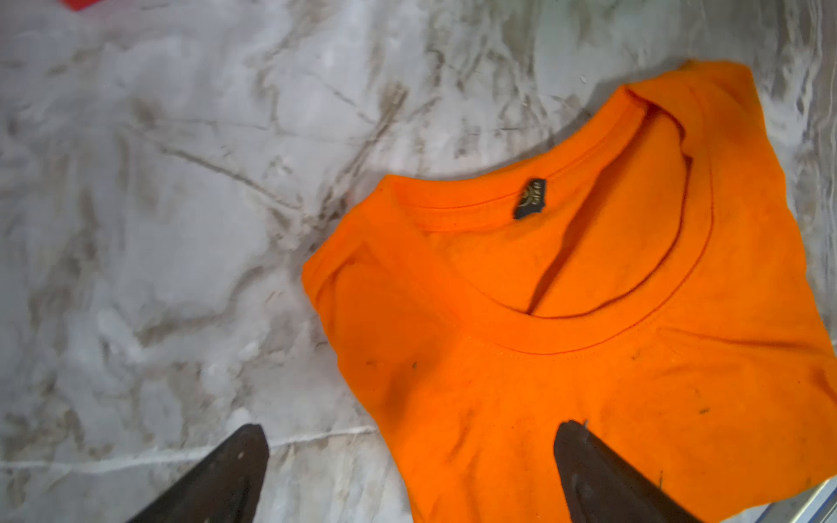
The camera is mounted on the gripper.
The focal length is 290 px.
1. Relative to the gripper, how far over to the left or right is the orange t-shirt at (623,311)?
right by 111 millimeters
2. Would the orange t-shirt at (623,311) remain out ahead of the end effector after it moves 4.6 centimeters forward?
yes
